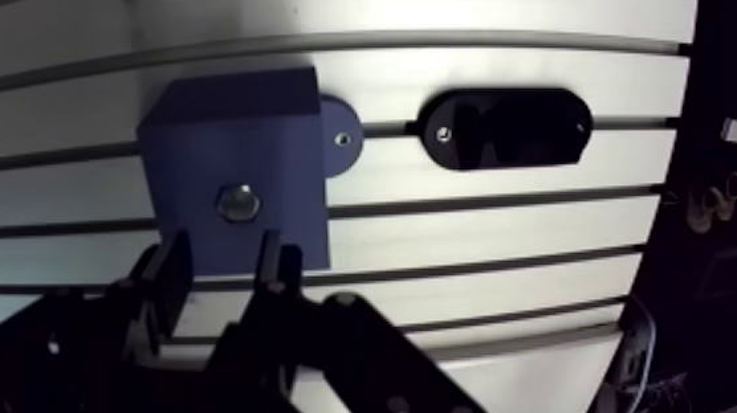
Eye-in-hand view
Depth of the bolt located at 236,199 from the viewer? Measure in centimeters. Answer: 20.8 cm
Grasp planning: width of the bolt located at 236,199? Measure in centimeters. Answer: 1.8 cm
